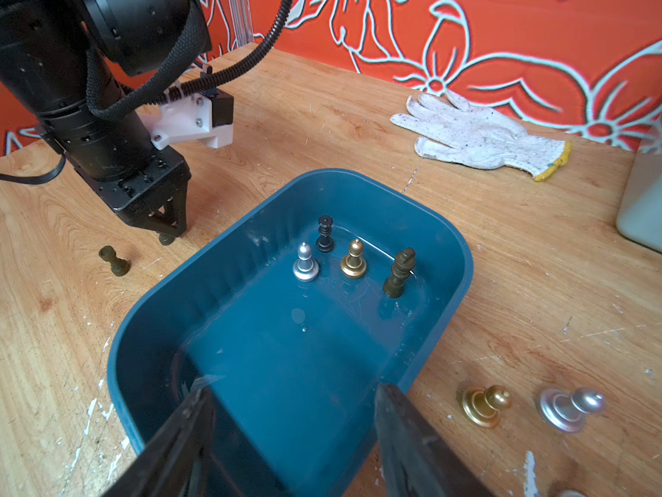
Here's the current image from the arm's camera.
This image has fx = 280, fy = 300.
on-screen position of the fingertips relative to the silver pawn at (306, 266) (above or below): below
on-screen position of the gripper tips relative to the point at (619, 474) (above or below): above
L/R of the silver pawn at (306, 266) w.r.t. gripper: right
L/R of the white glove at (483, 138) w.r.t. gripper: right
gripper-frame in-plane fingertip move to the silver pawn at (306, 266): 0.4 in right, then 2.1 in down
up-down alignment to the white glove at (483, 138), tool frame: 1.5 in up
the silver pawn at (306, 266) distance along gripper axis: 6.7 in
